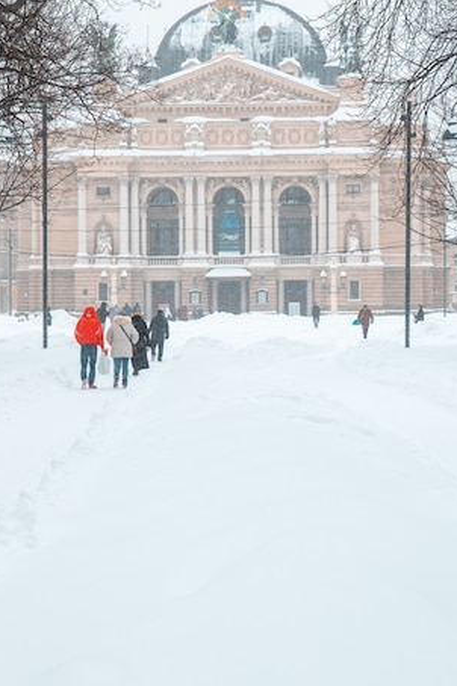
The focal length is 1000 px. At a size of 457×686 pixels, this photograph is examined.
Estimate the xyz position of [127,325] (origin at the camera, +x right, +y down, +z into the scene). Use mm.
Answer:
(-2159, -375, 21440)

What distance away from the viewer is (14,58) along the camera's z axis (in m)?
11.9

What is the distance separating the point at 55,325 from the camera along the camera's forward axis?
56.0m

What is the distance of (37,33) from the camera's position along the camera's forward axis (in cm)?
1504

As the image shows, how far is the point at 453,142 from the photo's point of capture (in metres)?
30.8

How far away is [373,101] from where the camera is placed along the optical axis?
19201mm

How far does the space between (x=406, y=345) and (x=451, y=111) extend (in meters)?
12.1

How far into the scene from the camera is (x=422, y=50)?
19131mm

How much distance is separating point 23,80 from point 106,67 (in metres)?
3.10

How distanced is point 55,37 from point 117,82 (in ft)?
8.66

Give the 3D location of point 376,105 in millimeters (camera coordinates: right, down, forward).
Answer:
(3177, -5131, 21409)

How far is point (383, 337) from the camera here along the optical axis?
43.8 meters

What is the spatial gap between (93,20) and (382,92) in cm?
560

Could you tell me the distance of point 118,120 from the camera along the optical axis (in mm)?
20148

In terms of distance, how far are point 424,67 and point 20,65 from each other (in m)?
7.86

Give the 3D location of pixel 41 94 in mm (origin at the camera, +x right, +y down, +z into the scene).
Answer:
(-2724, -3628, 14465)

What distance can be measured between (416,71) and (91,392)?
28.9 feet

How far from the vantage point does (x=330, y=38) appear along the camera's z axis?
1722 cm
